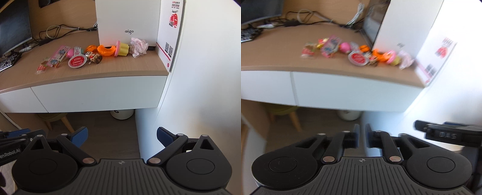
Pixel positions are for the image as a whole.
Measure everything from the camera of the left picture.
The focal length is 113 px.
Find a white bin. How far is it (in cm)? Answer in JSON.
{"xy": [122, 115], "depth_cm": 103.6}
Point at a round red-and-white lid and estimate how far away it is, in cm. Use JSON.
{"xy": [77, 61], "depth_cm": 32.0}
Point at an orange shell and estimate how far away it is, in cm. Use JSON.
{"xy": [105, 50], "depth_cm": 36.1}
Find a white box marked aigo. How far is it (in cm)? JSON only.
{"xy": [128, 22], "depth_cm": 30.9}
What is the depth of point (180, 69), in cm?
24.6
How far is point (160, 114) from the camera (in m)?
0.411
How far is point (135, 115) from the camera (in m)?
1.060
